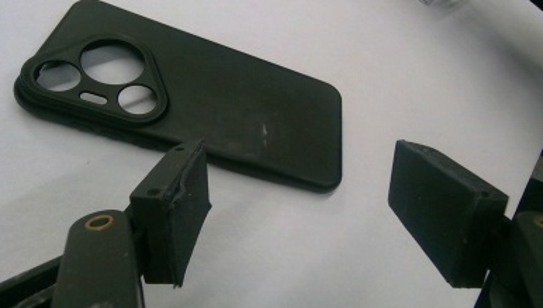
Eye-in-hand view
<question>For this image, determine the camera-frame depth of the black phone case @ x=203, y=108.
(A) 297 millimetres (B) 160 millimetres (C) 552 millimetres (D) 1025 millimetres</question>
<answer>(B)</answer>
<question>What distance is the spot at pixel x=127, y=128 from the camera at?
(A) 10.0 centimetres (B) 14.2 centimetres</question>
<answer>(B)</answer>
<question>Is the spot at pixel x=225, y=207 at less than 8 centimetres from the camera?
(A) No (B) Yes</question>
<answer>(A)</answer>
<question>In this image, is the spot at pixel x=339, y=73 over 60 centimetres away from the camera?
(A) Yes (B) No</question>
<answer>(B)</answer>
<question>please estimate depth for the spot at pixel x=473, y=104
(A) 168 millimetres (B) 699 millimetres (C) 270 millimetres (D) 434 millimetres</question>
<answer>(C)</answer>
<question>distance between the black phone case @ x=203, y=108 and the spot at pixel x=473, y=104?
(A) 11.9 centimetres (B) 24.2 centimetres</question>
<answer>(B)</answer>
